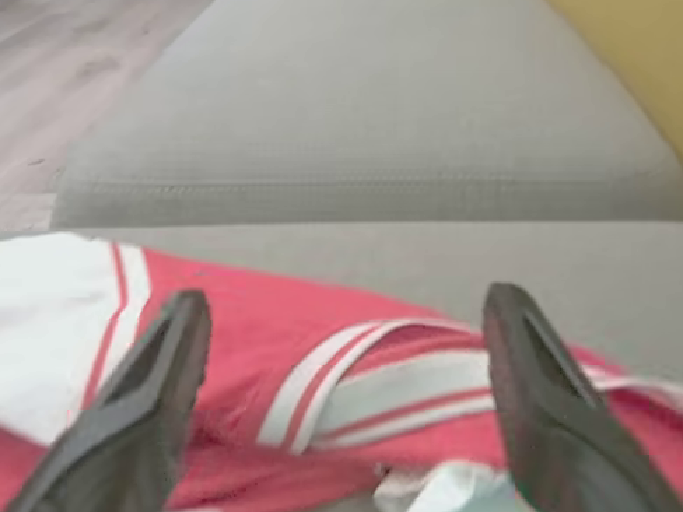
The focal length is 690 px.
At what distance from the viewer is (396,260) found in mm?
382

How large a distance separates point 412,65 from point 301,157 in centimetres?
19.8

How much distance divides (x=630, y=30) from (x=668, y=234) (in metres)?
0.471

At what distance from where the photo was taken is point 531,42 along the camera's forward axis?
79.1 centimetres

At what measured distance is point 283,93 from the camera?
0.657 m

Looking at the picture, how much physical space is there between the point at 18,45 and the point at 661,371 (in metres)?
2.423

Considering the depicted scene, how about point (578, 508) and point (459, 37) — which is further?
point (459, 37)

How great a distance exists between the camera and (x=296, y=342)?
0.802 feet

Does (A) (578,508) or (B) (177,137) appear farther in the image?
(B) (177,137)

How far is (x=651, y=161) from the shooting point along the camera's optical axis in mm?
578

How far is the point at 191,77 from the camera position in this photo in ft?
2.335

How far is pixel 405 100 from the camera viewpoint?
2.083ft

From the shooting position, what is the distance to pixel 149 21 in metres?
2.466

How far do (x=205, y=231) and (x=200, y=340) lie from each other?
34.9cm

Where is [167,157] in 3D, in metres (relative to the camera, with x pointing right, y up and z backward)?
(-0.149, 0.084, -0.588)

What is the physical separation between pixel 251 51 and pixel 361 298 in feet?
1.816

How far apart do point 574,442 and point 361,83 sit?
2.026 feet

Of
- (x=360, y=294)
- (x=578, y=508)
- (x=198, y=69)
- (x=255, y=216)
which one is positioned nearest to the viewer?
(x=578, y=508)

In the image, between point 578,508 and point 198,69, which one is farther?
point 198,69

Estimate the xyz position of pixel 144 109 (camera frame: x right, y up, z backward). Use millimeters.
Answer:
(-191, 142, -665)

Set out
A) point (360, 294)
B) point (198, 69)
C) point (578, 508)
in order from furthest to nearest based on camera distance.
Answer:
point (198, 69)
point (360, 294)
point (578, 508)

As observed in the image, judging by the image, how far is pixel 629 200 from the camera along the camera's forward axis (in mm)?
558

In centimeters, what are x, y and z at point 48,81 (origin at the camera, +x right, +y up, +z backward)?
(-81.4, 48.4, -189.9)
